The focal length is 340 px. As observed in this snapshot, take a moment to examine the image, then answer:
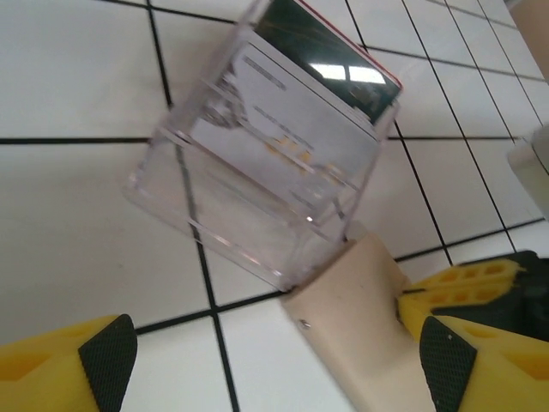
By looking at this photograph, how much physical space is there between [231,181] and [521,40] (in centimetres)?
59.2

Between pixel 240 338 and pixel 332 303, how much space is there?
0.05 meters

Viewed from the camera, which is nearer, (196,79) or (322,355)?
(322,355)

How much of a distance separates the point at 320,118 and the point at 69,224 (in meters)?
0.13

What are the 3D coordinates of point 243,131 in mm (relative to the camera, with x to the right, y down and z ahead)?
(-16, -40, 178)

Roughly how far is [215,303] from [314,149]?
0.10 meters

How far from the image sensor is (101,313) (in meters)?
0.15

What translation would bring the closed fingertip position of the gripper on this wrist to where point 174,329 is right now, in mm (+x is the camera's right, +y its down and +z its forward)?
(-49, 25, 70)

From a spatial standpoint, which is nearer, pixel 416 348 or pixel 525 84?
pixel 416 348

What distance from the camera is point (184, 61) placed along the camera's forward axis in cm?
22.2

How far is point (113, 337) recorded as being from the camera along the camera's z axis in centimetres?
8.2

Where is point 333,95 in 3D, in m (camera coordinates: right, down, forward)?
(0.032, -0.060, 0.180)

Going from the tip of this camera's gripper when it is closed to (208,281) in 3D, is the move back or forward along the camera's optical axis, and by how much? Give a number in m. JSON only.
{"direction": "forward", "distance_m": 0.086}

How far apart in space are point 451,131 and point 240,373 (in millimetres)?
310

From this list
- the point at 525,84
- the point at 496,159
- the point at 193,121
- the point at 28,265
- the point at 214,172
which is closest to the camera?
the point at 28,265

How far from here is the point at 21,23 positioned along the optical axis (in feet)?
0.59

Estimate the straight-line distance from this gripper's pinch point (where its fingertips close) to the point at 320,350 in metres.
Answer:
0.11

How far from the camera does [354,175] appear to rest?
189mm

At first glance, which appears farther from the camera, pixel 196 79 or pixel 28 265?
pixel 196 79

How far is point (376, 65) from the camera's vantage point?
19.1 cm

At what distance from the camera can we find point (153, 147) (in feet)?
0.63

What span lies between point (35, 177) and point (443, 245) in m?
0.28

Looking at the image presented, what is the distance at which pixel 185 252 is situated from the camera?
18.0 cm

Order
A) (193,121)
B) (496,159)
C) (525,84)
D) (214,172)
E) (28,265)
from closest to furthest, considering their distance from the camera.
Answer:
(28,265) < (193,121) < (214,172) < (496,159) < (525,84)

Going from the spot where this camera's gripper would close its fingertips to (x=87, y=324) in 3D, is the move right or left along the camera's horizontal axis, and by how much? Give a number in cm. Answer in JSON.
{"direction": "left", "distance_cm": 4.7}

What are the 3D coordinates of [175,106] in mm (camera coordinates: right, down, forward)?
(-59, -61, 205)

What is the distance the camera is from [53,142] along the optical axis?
0.17 m
